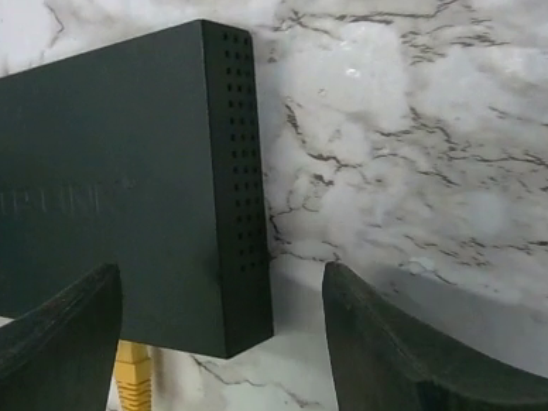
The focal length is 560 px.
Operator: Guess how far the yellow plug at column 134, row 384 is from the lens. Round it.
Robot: I'd estimate 20 cm.
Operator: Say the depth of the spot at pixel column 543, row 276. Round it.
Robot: Roughly 14 cm from the viewpoint.
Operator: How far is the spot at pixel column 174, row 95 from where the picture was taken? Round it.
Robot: About 16 cm from the camera.
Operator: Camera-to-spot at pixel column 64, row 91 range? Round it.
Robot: I'd estimate 19 cm.
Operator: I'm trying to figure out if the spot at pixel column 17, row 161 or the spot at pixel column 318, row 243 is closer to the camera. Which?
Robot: The spot at pixel column 318, row 243 is nearer the lens.
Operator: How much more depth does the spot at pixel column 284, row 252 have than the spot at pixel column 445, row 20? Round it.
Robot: 3 cm behind.
